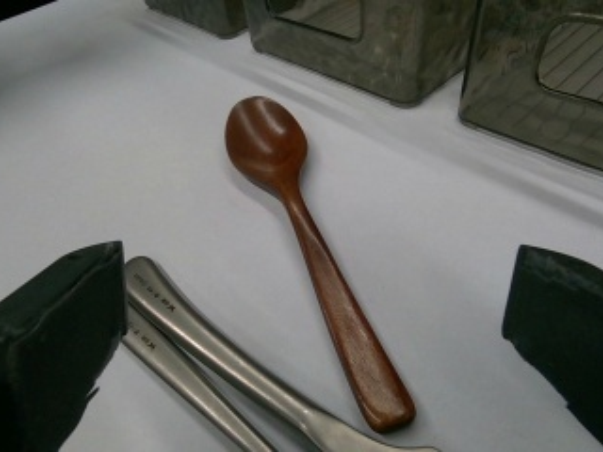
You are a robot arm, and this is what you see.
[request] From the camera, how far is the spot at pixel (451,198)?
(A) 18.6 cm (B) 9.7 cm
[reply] A
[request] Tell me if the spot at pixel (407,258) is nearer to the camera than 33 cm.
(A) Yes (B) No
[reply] A
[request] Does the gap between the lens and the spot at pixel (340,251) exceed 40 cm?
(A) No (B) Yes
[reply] A
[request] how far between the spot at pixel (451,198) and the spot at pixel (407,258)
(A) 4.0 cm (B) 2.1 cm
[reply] A
